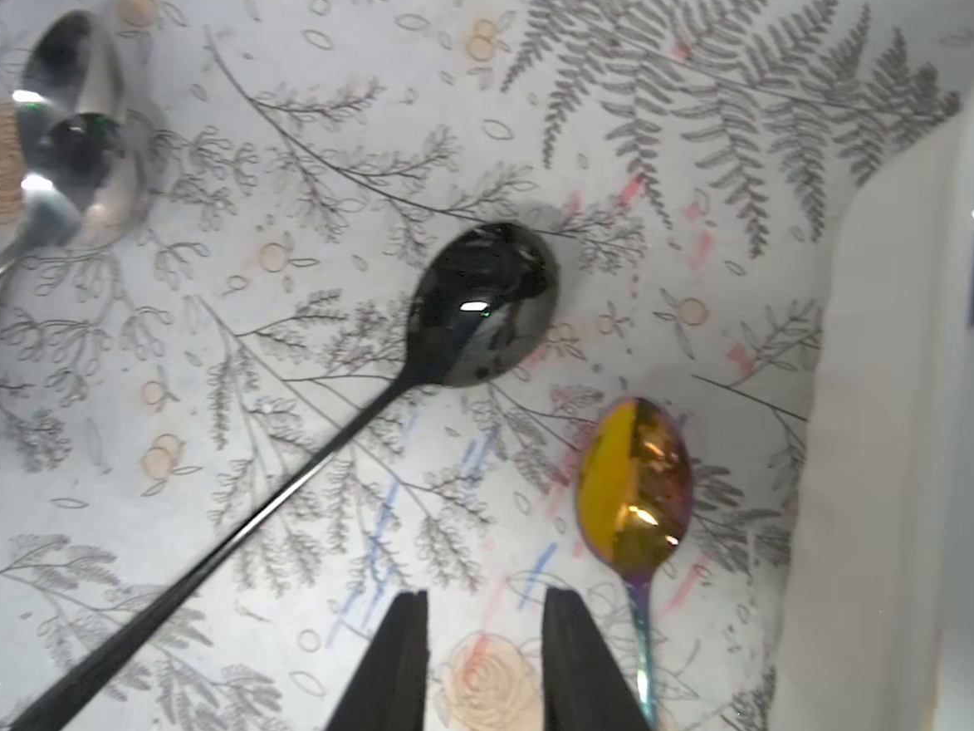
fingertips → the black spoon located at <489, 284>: 8.3 centimeters
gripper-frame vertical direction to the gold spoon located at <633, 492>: down
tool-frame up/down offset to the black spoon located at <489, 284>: up: 2.2 centimeters
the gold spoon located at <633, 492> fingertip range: 6.9 centimeters
